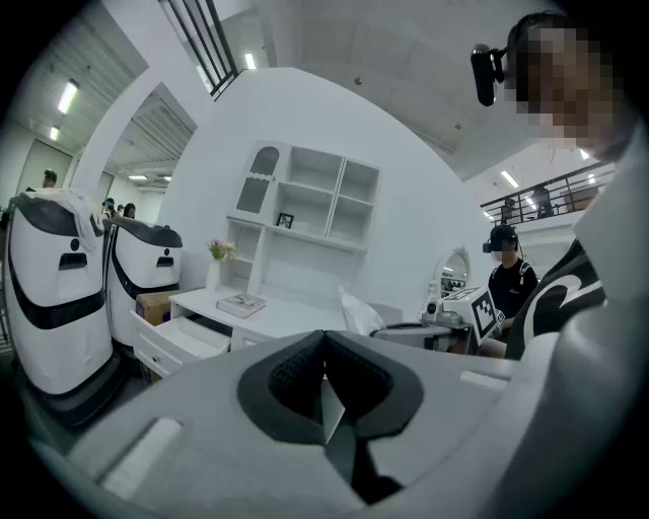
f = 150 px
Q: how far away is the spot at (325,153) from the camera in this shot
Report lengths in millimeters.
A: Its depth is about 1046 millimeters.
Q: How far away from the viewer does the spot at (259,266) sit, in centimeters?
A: I'd say 103.7 centimeters.
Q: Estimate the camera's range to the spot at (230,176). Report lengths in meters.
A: Maybe 1.250 meters.
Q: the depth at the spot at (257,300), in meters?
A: That's 0.893 meters.
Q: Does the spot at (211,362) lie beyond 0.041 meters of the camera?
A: Yes
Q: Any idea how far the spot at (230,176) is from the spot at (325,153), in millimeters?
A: The distance is about 939 millimeters.
